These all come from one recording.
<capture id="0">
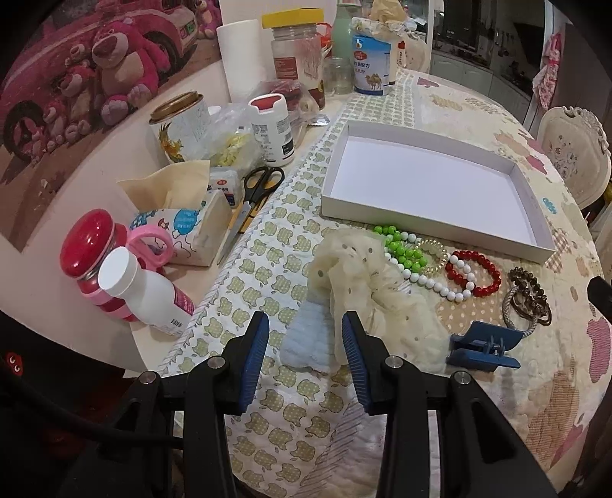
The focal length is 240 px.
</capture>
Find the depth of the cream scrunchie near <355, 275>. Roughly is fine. 0.15 meters
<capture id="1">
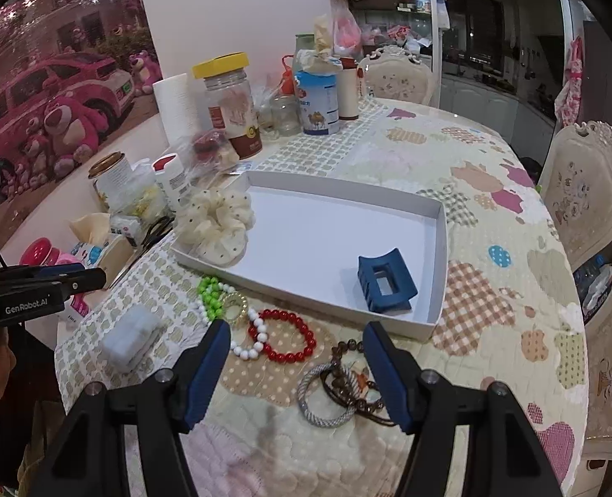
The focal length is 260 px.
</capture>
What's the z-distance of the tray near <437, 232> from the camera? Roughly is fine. 0.33 meters
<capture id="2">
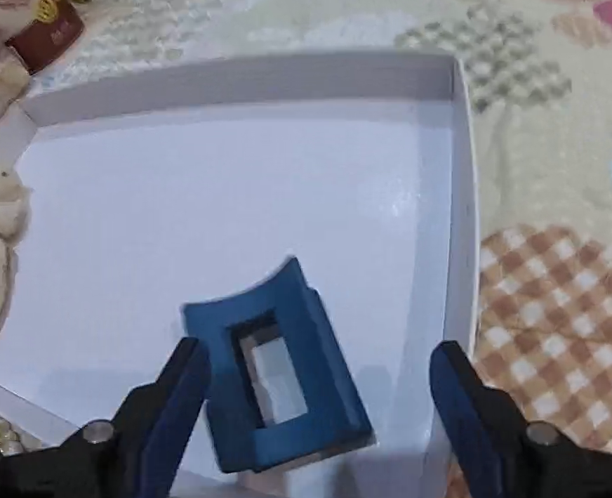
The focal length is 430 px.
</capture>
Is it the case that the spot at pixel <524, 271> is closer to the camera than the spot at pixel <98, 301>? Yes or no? yes
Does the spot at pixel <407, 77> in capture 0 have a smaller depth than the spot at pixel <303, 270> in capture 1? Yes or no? no
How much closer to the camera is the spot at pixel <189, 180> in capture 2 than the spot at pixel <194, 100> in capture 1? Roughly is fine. 0.25 meters
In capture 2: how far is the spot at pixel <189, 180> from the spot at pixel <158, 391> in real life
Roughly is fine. 0.16 meters
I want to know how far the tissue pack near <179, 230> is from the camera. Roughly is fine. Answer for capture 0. 0.24 meters
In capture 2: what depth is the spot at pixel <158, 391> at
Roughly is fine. 0.09 meters
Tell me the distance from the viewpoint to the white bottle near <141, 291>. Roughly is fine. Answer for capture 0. 0.16 meters
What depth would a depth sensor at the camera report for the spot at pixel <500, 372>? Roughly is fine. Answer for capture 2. 0.14 meters
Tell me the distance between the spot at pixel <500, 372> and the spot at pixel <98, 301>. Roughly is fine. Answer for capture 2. 0.19 meters
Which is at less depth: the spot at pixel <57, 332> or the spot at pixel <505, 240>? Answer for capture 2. the spot at pixel <505, 240>
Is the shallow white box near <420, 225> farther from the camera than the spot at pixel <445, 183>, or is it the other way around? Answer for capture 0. the spot at pixel <445, 183>
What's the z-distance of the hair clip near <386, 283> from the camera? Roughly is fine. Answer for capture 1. 0.28 meters
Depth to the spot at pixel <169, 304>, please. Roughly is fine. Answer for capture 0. 0.19 meters
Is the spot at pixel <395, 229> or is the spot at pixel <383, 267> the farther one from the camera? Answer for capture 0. the spot at pixel <395, 229>
